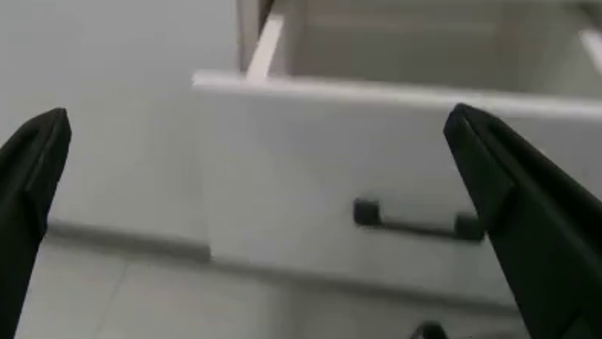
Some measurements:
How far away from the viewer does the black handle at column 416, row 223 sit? approximately 444 millimeters
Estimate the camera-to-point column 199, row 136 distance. approximately 409 millimeters
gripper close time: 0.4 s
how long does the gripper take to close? The gripper takes 0.4 s to close.
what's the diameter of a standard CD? 120 mm
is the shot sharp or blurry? blurry, soft edges on the drawer
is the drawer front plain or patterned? plain, no pattern visible
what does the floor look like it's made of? pale tile, by the look of it
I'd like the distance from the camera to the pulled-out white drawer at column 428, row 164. approximately 401 millimeters
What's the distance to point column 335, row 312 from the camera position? approximately 831 millimeters
